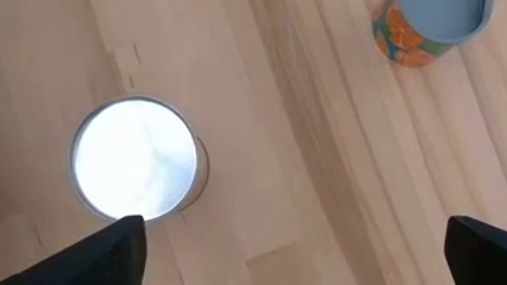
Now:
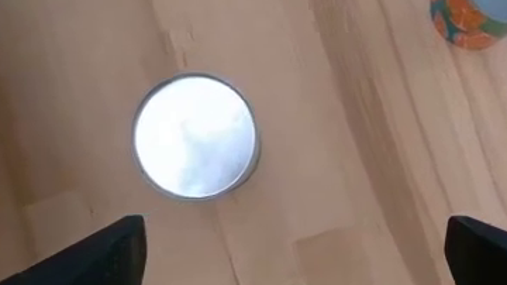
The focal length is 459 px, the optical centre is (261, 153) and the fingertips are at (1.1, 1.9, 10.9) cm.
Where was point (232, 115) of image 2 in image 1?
[173, 137]
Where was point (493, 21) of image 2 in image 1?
[429, 41]
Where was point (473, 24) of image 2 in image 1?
[412, 43]
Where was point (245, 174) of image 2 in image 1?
[191, 194]
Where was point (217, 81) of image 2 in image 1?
[157, 103]
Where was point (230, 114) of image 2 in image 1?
[171, 136]
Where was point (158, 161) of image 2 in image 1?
[97, 185]
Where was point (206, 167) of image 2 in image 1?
[149, 189]
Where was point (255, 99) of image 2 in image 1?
[202, 120]
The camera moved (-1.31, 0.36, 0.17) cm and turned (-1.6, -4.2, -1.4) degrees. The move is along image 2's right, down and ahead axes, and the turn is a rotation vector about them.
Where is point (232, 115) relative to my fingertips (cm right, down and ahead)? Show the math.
Match in image 1: (173, 137)
Lens distortion: small
Corrected for the turn = (173, 137) rotated by (1.6, 4.2, 1.4) degrees = (208, 123)
Disparity in x = 208 - 232 = -24 px
Pixels from centre = 208 - 261 = -53 px
Depth = (focal length * move right - pixels from centre * move ahead) / disparity = (459 * (-1.31) - (-53) * 0.17) / (-24) = (-601.29 - (-9.01)) / (-24) = -592.28 / (-24) = 24.7 cm
Right of the camera = (x - centre x) * depth / focal length = (232 - 261) * 24.7 / 459 = -1.6 cm
Down from the camera = (y - centre y) * depth / focal length = (115 - 153) * 24.7 / 459 = -2.0 cm
From the fingertips = (right, down, depth) - fingertips = (-1.6, -2.0, 24.7) - (1.1, 1.9, 10.9) = (-2.7, -3.9, 13.8) cm
Between the fingers? no
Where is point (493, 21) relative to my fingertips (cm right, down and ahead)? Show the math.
Match in image 1: (429, 41)
Lens distortion: small, but the shift is too small to rely on once the turn is undone
Depth ~ 29.0 cm
Right of the camera ~ 14.8 cm
Down from the camera ~ -8.4 cm
From the fingertips = (right, down, depth) - fingertips = (14.8, -8.4, 29.0) - (1.1, 1.9, 10.9) = (13.7, -10.3, 18.1) cm
Between the fingers? no
